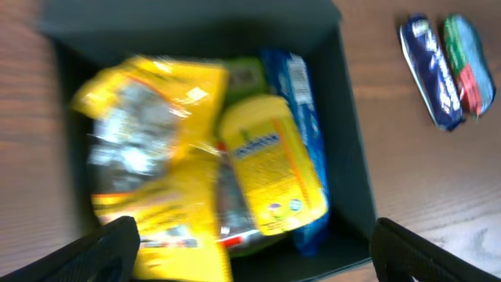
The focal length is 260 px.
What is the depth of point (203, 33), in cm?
17.7
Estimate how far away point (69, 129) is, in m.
0.146
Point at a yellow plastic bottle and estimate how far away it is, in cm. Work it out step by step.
Position in the image: (275, 172)
Endpoints: (247, 99), (296, 227)
Size in the image = √((296 − 247)² + (227 − 99)²) = 137 px
True size ≈ 9.1 cm
Depth = focal length × true size ÷ size in the image = 260 × 9.1 ÷ 137 = 17.3 cm
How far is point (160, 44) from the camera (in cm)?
17.9
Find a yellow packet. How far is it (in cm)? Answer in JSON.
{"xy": [171, 206], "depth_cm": 15.0}
